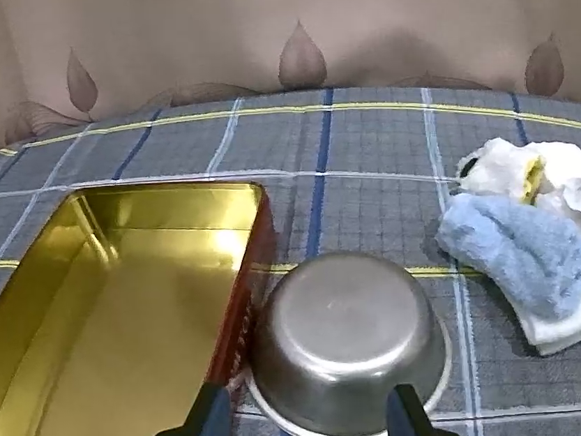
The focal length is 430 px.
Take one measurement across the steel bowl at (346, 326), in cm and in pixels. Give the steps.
Real span ~ 11.3 cm
Edges: (261, 407), (424, 295)
Apparent span = sqrt((424 - 261)**2 + (407 - 295)**2) = 198 px
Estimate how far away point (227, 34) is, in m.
0.404
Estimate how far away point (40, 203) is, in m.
0.394
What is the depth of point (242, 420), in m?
0.233
